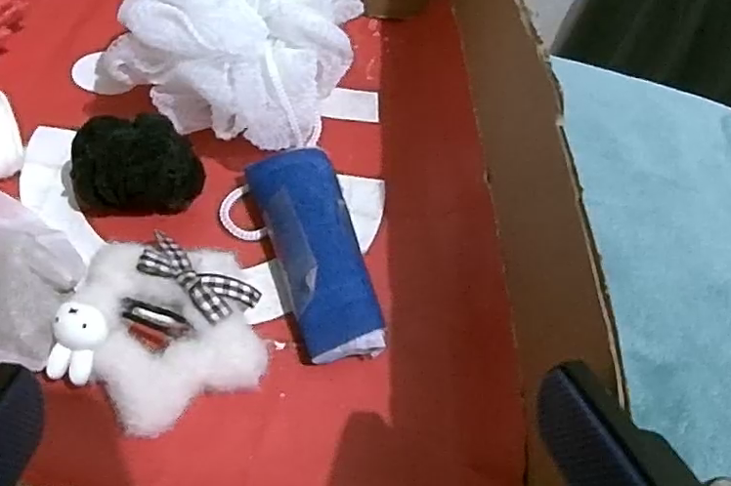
[request] Quick one: is the rolled blue towel under 1 centimetre wide?
Options: Yes | No
[reply] No
[request] How far from the white bath pouf at (239, 38) is the rolled blue towel at (318, 263)?
Options: 11.8 centimetres | 17.6 centimetres | 26.2 centimetres | 7.9 centimetres
[reply] 7.9 centimetres
[request] Which sits in front relative to the camera, the small rabbit charm or the black pompom?
Options: the black pompom | the small rabbit charm
[reply] the small rabbit charm
